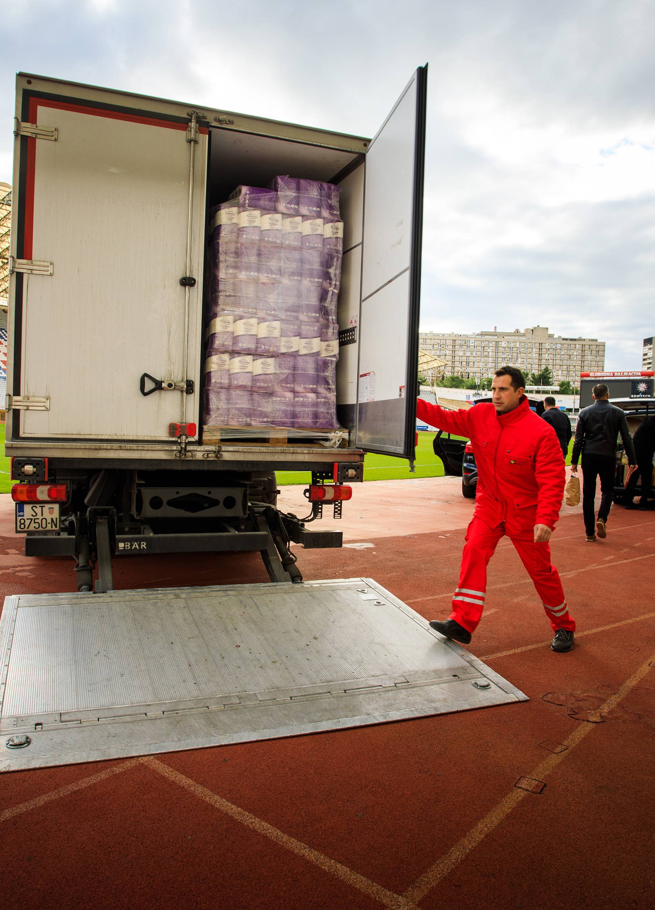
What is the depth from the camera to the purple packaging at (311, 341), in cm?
504.7
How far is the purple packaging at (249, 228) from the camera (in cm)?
480.1
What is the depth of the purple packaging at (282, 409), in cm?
498.8
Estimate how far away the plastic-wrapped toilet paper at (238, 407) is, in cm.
480.5
